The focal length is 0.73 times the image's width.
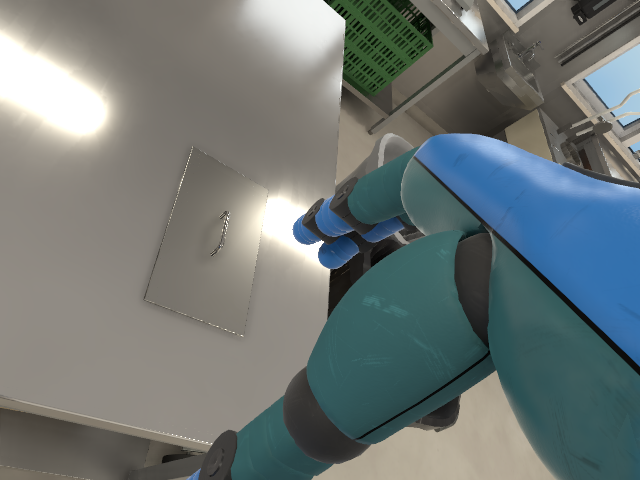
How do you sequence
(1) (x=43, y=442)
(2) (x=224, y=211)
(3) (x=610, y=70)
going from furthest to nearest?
1. (3) (x=610, y=70)
2. (1) (x=43, y=442)
3. (2) (x=224, y=211)

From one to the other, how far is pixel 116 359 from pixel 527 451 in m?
2.936

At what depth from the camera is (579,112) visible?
3.624 m

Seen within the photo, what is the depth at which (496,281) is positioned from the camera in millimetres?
76

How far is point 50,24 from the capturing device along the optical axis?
0.791m

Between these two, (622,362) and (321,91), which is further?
(321,91)

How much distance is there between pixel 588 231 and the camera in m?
0.067

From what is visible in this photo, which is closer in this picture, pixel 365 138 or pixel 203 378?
pixel 203 378

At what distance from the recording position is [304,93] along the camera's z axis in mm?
1215

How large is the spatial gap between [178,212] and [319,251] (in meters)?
0.631

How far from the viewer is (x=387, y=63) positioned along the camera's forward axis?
2829 mm

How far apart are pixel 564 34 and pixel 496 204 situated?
12.098 feet

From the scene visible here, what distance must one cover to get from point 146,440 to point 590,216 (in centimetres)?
142.9

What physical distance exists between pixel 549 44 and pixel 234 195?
311.7 centimetres

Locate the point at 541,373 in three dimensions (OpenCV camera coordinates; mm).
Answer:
(30, 18, 65)

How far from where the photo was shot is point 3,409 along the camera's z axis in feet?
3.632

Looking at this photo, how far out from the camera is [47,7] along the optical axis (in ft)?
2.627

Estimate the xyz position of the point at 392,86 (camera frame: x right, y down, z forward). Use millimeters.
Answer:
(543, -1149, 3538)

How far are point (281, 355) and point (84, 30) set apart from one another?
668mm

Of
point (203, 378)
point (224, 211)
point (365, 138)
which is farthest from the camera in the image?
point (365, 138)

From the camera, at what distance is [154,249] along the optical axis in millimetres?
745

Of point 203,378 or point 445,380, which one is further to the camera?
point 203,378

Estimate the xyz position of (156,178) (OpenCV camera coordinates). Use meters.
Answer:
(-0.278, -0.105, 0.803)
